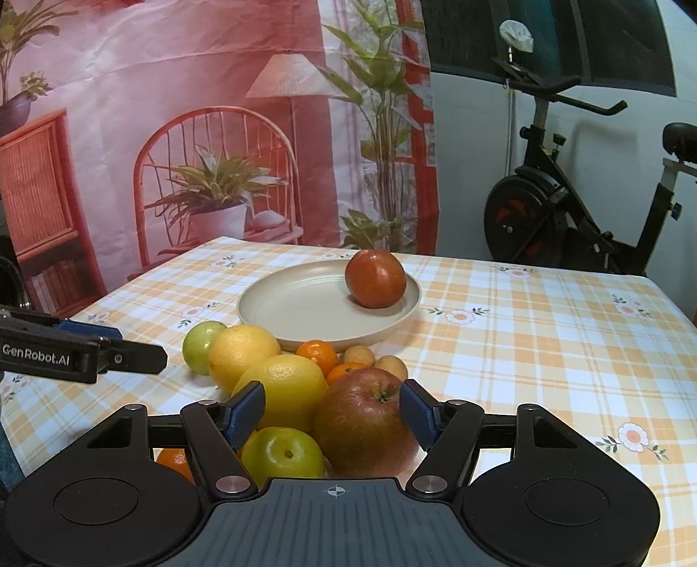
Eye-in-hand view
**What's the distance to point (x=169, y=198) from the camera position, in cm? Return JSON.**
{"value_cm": 67.1}

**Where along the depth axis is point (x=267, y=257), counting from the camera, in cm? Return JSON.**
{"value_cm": 56.5}

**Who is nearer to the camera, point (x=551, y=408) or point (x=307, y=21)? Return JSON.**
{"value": "point (x=551, y=408)"}

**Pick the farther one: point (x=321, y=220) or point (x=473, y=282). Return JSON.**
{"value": "point (x=321, y=220)"}

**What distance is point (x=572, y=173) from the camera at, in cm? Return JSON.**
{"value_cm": 119.8}

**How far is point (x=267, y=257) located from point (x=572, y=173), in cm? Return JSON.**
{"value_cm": 138.6}

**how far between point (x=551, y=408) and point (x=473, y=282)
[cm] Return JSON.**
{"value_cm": 23.3}

